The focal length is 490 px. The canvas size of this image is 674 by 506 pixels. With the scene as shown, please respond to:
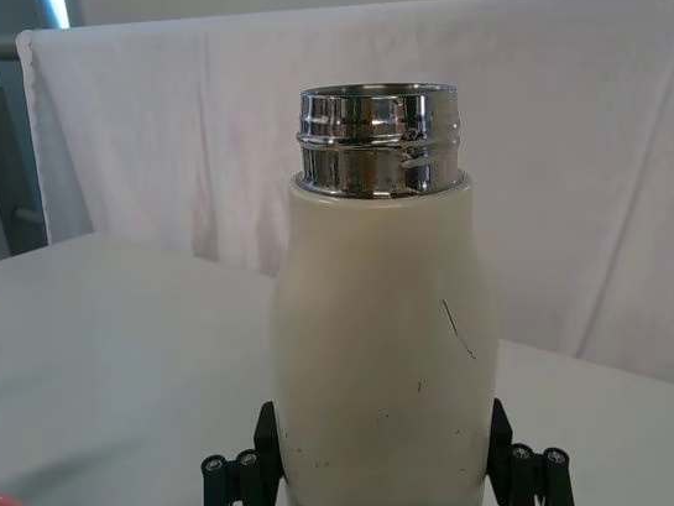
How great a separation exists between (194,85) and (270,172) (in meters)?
0.163

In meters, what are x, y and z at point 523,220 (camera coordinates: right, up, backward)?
(0.183, 0.032, -0.469)

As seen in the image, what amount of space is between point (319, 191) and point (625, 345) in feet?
1.452

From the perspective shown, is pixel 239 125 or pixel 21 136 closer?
pixel 239 125

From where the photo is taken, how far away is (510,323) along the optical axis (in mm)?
508

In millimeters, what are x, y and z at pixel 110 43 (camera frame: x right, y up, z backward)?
(-333, 309, -734)

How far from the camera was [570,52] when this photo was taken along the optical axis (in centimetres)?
40.4

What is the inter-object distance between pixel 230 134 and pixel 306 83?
145 mm

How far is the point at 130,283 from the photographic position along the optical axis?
0.610 metres

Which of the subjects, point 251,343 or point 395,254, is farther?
point 251,343

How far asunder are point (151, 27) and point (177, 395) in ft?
1.738

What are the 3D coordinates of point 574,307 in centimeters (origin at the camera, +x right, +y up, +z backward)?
(23.3, -5.3, -46.4)

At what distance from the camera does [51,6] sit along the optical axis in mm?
1144

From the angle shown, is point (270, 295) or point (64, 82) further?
point (64, 82)

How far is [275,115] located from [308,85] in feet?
0.210

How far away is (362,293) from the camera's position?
0.118 metres

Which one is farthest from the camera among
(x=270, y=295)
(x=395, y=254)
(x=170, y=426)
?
(x=270, y=295)

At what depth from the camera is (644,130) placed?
389 mm

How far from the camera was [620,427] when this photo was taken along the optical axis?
1.125 feet

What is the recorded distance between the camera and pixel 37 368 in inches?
17.49

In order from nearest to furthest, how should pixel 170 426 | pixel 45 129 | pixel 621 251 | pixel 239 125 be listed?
pixel 170 426, pixel 621 251, pixel 239 125, pixel 45 129

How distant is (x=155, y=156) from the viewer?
0.758 metres

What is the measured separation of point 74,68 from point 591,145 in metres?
0.770
